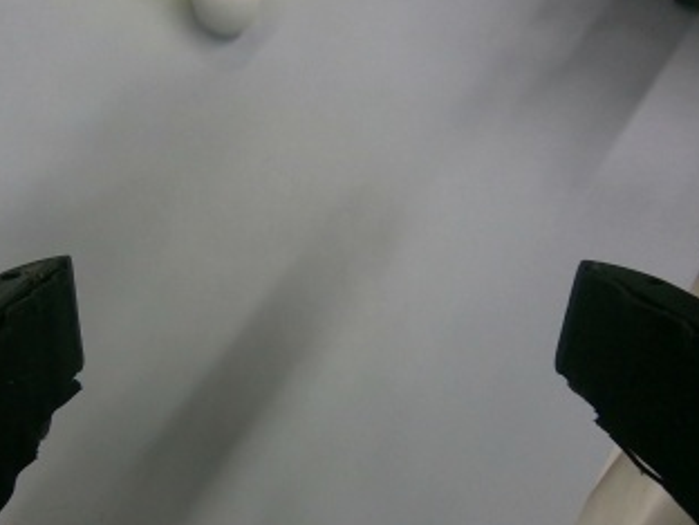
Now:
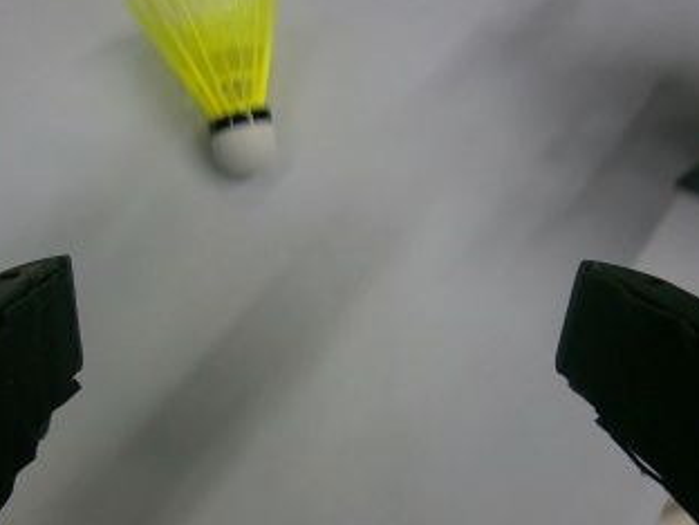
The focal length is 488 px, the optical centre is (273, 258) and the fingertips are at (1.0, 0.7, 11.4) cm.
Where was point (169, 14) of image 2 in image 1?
out of view
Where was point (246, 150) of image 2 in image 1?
[229, 4]
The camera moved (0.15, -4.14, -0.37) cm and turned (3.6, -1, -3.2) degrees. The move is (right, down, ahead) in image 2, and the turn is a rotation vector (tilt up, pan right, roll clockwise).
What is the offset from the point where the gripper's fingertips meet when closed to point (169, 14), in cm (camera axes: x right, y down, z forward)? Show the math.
Same point in image 1: out of view, so can't triangulate
Estimated depth ≈ 18.5 cm
Right of the camera = (x - centre x) × depth / focal length = (169 - 273) × 18.5 / 488 = -3.9 cm
Down from the camera = (y - centre y) × depth / focal length = (14 - 258) × 18.5 / 488 = -9.2 cm
Offset = (right, down, depth) - fingertips = (-3.9, -9.2, 18.5) - (1.0, 0.7, 11.4) = (-4.9, -9.9, 7.1) cm
Between the fingers? no
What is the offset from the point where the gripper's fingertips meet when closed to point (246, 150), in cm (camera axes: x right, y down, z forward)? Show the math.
Same point in image 1: (229, 4)
Lens distortion: small
With the camera's turn undone = (229, 4) rotated by (-3.6, 1, 3.2) degrees = (252, 40)
Parallax in y = 40 - 150 = -110 px
Pixels from centre = 40 - 258 = -218 px
Depth = (focal length × move down - pixels from centre × move ahead) / parallax = (488 × (-4.14) - (-218) × (-0.37)) / (-110) = (-2020.32 - 80.66) / (-110) = -2100.98 / (-110) = 19.1 cm
Right of the camera = (x - centre x) × depth / focal length = (246 - 273) × 19.1 / 488 = -1.1 cm
Down from the camera = (y - centre y) × depth / focal length = (150 - 258) × 19.1 / 488 = -4.2 cm
Offset = (right, down, depth) - fingertips = (-1.1, -4.2, 19.1) - (1.0, 0.7, 11.4) = (-2.1, -4.9, 7.7) cm
Between the fingers? no
